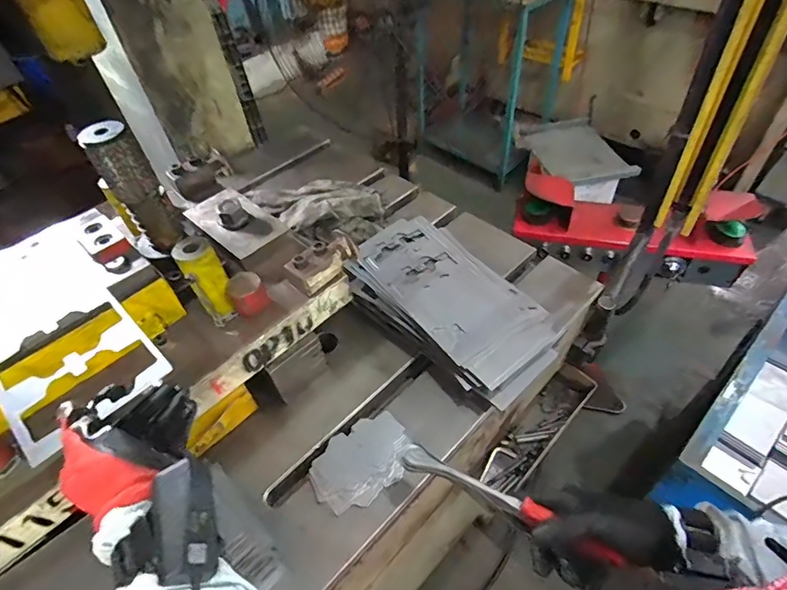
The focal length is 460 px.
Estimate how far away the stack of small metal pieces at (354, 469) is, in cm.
55.4
